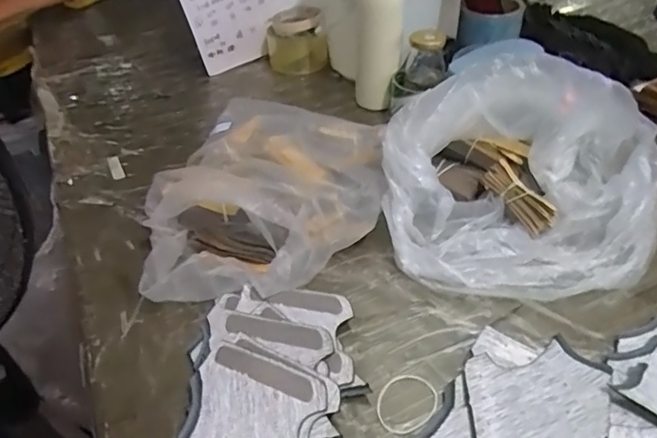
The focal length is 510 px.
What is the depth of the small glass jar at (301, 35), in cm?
90.5
